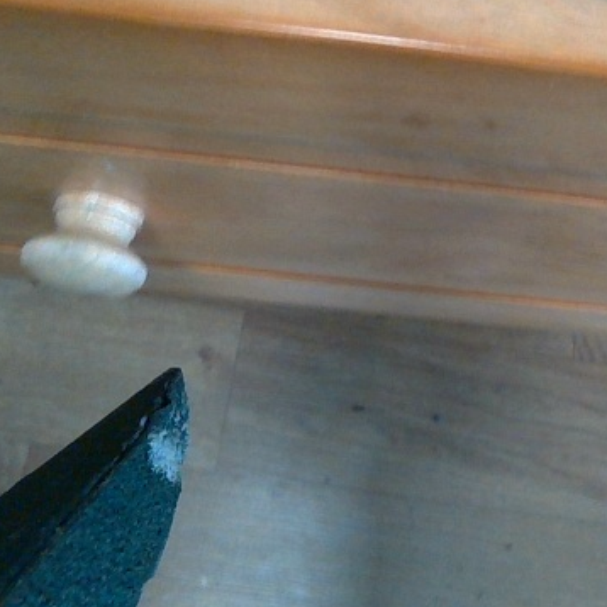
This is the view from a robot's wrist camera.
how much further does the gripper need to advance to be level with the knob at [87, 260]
4 centimetres
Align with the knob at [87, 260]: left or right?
left
